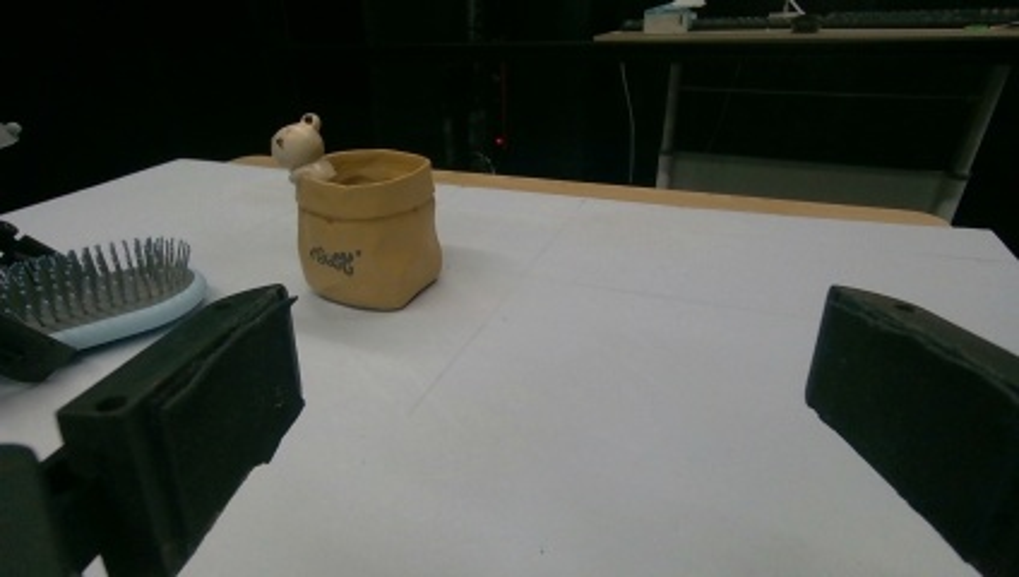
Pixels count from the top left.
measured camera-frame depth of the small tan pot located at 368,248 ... 0.283 metres
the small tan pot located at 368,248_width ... 0.077 metres
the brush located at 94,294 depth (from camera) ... 0.288 metres
